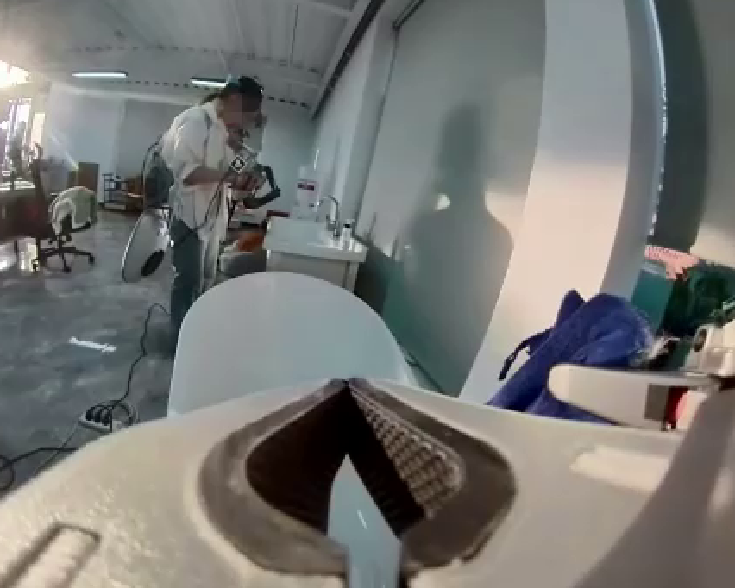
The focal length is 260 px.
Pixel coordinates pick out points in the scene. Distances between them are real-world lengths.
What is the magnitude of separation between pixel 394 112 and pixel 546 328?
170.9 centimetres

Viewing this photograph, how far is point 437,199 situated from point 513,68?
592 mm

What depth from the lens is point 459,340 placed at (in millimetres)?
896

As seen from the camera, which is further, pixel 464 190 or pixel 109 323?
pixel 109 323

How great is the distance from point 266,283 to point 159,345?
1.059 meters

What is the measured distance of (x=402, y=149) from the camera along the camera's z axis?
1393 millimetres

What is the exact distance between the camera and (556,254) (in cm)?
42.0

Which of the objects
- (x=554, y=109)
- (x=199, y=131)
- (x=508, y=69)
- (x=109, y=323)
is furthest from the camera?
(x=109, y=323)

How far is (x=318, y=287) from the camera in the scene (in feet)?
3.559

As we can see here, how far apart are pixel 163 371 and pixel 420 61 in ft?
7.890

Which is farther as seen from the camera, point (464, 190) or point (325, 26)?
point (325, 26)

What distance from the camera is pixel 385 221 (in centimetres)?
153.8

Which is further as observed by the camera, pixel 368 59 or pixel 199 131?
pixel 368 59

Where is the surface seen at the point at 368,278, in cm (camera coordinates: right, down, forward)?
(0.6, -10.0, 168.7)

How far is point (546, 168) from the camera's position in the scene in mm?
426

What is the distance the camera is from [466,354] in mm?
856

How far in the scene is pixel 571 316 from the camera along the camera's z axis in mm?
175

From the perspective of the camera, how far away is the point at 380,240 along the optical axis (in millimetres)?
1568

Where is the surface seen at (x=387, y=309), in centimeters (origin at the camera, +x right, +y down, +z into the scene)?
(10.7, 8.5, 141.1)

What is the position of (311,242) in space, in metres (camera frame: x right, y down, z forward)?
(-0.297, -0.272, 1.335)

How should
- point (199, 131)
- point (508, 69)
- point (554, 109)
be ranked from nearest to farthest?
point (554, 109)
point (508, 69)
point (199, 131)

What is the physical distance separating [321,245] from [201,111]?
913mm

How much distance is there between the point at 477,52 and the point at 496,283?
98.2 cm
